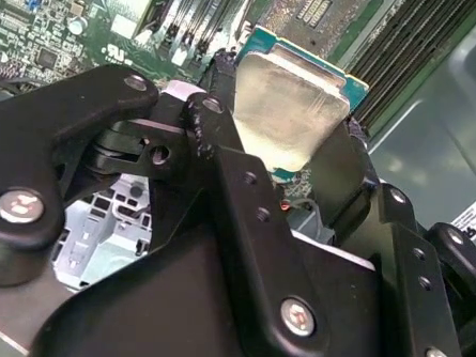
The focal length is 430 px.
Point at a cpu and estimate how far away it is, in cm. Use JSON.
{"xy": [288, 104], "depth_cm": 14.5}
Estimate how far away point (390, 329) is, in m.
0.073
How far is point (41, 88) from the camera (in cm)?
8.5
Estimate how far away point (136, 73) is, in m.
0.107
